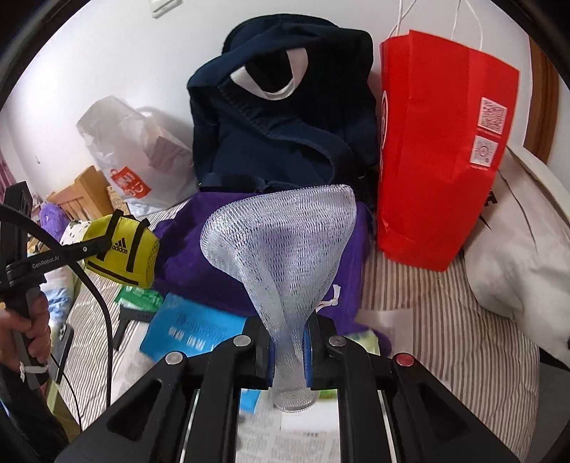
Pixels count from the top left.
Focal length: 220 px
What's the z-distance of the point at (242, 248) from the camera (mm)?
about 87 millimeters
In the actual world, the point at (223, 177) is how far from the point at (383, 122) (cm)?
about 28.3 centimeters
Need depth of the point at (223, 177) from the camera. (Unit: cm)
about 37.6 centimeters
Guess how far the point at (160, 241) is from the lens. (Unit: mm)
about 334 millimeters
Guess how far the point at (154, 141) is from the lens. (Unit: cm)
about 36.5 centimeters
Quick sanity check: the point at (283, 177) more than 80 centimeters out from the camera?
no
